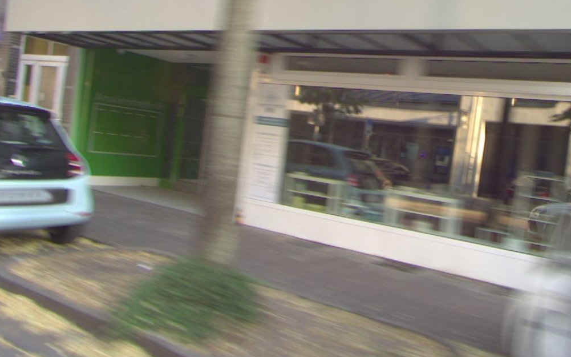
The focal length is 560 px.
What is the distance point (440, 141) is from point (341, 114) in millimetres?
5704

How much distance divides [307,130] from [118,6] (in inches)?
195

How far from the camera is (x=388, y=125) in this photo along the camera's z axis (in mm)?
14835

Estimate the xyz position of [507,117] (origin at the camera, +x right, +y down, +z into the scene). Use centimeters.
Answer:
(634, -167, 1534)

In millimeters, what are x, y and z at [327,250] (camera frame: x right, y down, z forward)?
(583, 927, 7606)

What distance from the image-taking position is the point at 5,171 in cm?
592

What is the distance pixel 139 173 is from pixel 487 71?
25.4 feet

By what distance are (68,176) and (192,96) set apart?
20.3ft

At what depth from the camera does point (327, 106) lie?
1326cm

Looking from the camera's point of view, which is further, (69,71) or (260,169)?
(69,71)

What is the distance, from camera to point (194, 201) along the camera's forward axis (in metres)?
11.2

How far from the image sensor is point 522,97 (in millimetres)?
6123

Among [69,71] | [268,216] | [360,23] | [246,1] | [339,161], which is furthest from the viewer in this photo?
[339,161]

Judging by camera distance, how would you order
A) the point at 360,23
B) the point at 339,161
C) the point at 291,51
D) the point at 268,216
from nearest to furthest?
1. the point at 360,23
2. the point at 291,51
3. the point at 268,216
4. the point at 339,161

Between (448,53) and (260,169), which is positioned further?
(260,169)

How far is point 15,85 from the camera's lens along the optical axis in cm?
1363

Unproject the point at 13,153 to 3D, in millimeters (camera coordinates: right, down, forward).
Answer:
(-2611, -242, 6029)

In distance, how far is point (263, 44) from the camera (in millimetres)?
7917

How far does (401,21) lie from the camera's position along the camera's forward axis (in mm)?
5587

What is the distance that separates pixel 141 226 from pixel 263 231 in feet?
5.39

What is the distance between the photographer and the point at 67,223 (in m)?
6.49

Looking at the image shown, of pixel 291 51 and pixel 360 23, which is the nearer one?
pixel 360 23

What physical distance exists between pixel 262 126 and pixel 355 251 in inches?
96.4
